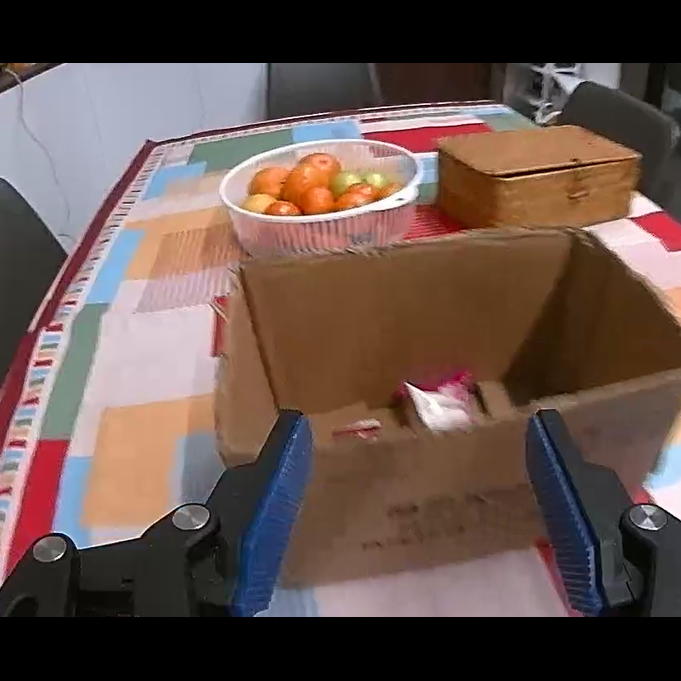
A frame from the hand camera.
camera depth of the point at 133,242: 68.4 centimeters.
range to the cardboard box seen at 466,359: 37.2 centimeters.
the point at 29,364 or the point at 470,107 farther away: The point at 470,107.
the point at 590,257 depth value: 29.9 centimeters.
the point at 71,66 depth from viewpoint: 151.0 centimeters.
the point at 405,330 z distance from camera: 34.7 centimeters.
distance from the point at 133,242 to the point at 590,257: 61.1 centimeters.
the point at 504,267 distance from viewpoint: 32.0 centimeters.
